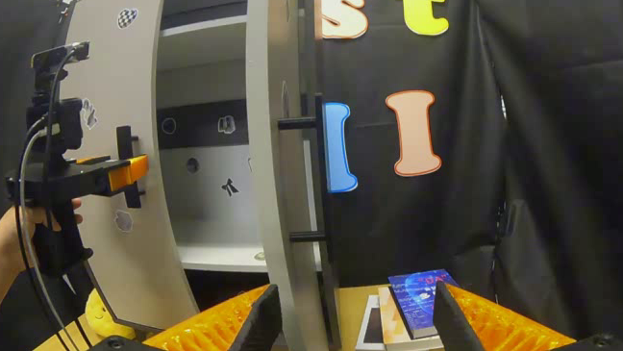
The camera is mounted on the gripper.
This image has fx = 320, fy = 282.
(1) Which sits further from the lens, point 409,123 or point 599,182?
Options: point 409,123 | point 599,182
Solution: point 409,123
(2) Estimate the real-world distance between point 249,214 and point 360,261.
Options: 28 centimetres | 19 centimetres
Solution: 19 centimetres
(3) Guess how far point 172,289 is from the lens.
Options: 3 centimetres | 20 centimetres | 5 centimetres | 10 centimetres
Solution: 20 centimetres
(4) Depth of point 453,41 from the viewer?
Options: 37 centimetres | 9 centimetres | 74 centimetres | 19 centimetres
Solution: 37 centimetres
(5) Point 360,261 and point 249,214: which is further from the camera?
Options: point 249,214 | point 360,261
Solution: point 360,261
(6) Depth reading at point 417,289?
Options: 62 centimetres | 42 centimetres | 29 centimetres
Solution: 29 centimetres
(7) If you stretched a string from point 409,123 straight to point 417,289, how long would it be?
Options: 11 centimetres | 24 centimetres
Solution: 24 centimetres
